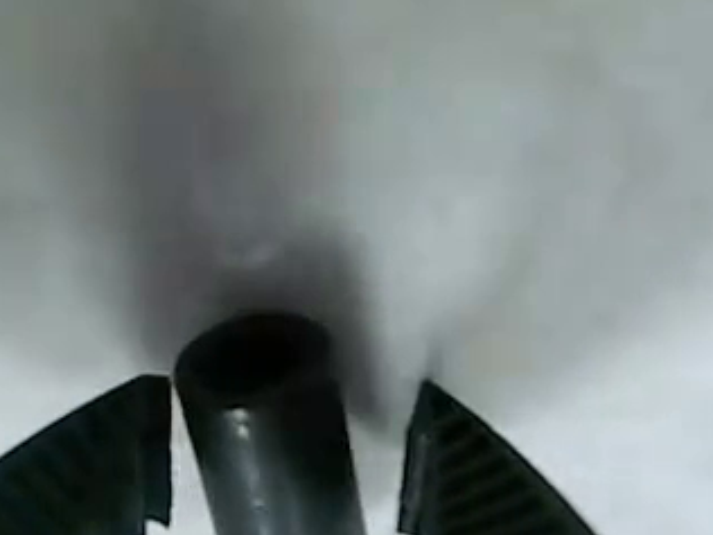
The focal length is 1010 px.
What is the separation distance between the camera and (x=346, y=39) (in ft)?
0.31

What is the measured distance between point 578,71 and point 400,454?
5.1 cm

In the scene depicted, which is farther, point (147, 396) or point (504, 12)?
point (147, 396)

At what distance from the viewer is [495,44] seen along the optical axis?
9.6 cm

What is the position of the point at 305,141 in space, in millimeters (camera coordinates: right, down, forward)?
(-5, -13, 102)

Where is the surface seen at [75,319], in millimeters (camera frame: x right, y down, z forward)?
(-33, 6, 116)

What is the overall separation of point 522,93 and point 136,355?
0.176 ft

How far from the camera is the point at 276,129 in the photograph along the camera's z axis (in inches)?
3.98

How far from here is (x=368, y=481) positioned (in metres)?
0.13

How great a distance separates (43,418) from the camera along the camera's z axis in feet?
0.41

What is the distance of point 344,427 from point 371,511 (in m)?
0.01

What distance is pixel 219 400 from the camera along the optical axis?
4.37 inches

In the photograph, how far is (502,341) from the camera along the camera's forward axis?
11.6 centimetres

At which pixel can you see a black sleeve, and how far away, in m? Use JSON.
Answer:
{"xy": [274, 497], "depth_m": 0.117}

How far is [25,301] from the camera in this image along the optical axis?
0.12 metres

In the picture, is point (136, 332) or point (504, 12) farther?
point (136, 332)

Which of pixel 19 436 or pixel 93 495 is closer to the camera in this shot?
pixel 93 495

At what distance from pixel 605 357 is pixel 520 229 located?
1.9cm
